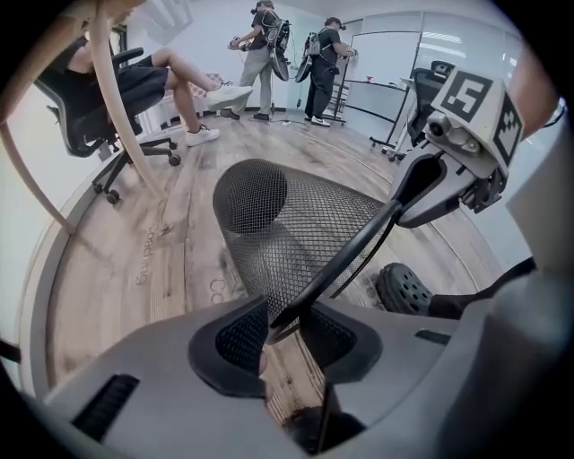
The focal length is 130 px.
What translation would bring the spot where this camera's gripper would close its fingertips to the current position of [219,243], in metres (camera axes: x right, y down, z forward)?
(-0.176, -0.020, 0.223)

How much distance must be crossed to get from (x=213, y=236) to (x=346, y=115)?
3.04 m

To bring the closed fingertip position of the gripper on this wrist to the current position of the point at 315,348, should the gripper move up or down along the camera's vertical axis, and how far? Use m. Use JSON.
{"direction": "down", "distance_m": 0.038}

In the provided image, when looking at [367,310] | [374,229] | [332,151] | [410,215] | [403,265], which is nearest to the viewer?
[367,310]

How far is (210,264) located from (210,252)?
0.114 ft

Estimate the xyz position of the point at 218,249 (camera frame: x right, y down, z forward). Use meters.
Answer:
(-0.165, 0.049, 0.321)

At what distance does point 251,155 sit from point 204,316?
0.79 m

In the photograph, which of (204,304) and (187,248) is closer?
(204,304)

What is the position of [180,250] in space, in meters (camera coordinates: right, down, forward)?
(-0.270, 0.053, 0.303)

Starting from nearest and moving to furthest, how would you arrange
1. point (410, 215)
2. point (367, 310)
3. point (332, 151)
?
point (367, 310)
point (410, 215)
point (332, 151)

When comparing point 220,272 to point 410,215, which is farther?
point 220,272

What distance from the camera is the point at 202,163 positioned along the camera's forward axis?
0.61 metres

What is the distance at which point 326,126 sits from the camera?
168.1 cm

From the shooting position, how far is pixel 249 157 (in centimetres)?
67.5

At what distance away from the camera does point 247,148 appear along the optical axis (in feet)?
2.50

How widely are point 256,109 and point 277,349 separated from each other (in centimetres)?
354.9

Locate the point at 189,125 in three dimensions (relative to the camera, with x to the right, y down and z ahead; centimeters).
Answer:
(-64.7, -72.1, 67.9)

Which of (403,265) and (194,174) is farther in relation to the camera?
(194,174)

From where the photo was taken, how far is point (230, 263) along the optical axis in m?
0.30

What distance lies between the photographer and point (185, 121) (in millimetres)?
635

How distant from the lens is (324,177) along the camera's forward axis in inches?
23.78

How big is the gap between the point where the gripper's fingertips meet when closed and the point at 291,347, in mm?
191

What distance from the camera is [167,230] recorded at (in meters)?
0.33

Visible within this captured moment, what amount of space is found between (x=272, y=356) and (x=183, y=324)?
0.23 meters

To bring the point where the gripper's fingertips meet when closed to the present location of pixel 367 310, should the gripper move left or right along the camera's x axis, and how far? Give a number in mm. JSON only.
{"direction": "right", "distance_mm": 43}

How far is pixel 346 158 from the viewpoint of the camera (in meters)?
0.84

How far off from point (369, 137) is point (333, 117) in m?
0.84
